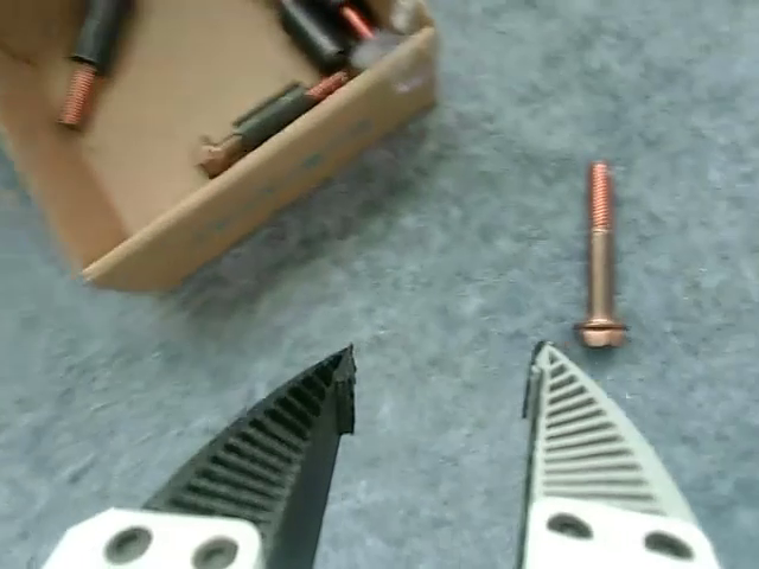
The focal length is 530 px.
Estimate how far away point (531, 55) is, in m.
0.231
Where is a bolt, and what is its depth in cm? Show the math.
Pixel: (599, 254)
Edges: (588, 192), (603, 346)
Apparent size = √((603 - 588)² + (346 - 192)²) = 155 px
Real size ≈ 6.3 cm
Distance = focal length · real size / apparent size = 530 · 6.3 / 155 = 21.5 cm
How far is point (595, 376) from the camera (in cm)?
21.2
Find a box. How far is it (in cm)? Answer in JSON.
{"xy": [255, 190], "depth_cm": 20.3}
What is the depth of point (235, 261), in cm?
23.9
